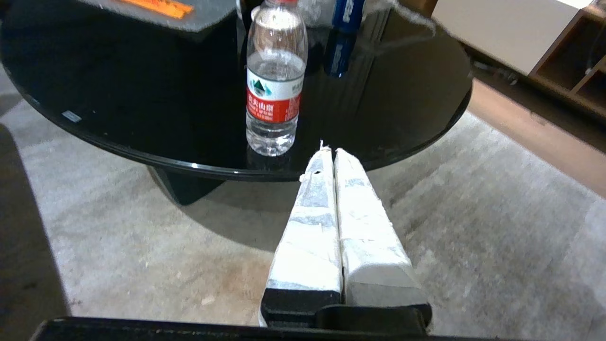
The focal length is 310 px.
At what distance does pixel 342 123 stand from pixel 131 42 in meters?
0.41

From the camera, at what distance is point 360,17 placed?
0.68 meters

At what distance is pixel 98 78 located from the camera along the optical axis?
1.559ft

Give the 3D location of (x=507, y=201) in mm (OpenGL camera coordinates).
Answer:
(693, -84, -1031)

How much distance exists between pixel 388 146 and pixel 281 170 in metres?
0.17

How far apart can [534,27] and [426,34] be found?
100.4 centimetres

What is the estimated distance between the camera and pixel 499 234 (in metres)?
0.94

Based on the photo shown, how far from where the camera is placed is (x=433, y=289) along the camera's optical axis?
79.0 cm

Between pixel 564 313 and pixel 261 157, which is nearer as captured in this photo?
pixel 261 157

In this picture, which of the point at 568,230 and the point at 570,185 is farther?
the point at 570,185

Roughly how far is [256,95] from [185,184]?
1.656 feet

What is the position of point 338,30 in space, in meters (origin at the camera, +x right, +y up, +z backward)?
(0.082, 0.326, -0.688)

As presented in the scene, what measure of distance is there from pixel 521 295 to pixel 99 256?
1.07 m

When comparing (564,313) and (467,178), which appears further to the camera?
(467,178)

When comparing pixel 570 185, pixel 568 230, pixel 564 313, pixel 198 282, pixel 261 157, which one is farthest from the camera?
pixel 570 185

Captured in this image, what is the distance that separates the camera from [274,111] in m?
0.36

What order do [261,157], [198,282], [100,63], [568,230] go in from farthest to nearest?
[568,230] > [198,282] > [100,63] > [261,157]

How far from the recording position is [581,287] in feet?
2.83

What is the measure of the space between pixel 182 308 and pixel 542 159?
4.494ft

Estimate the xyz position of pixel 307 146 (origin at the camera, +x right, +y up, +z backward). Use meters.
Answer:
(0.008, 0.042, -0.442)

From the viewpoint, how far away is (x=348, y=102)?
52.3cm

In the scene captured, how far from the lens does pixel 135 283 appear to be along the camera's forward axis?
2.285ft

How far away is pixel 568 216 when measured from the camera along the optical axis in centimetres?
103.0
